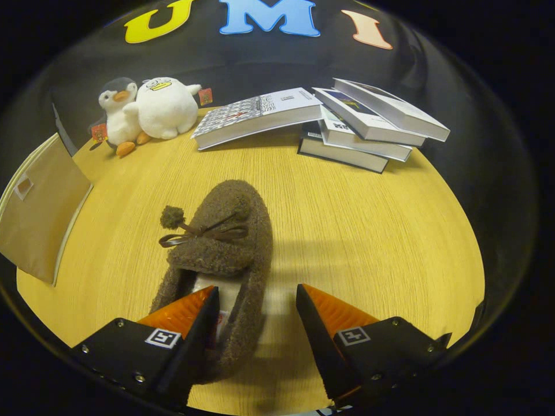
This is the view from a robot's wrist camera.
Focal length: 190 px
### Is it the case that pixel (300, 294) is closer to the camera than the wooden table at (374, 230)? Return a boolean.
True

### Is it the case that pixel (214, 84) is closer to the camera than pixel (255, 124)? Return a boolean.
False

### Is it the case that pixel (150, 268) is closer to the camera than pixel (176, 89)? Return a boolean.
True

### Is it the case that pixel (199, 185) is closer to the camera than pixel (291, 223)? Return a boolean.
False

